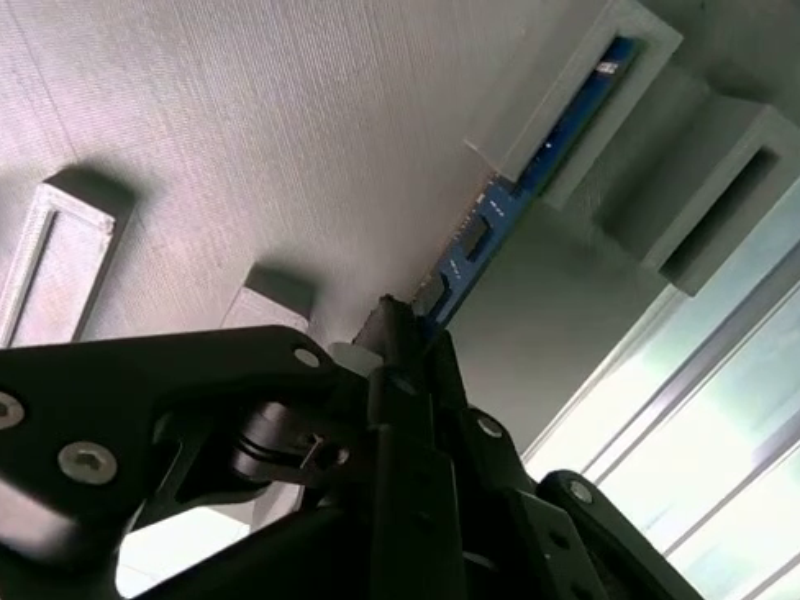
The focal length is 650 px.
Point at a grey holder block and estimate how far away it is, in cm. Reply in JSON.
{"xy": [741, 154], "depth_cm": 12.0}
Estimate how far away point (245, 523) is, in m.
0.20
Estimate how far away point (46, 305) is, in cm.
15.0
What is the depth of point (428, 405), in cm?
12.1
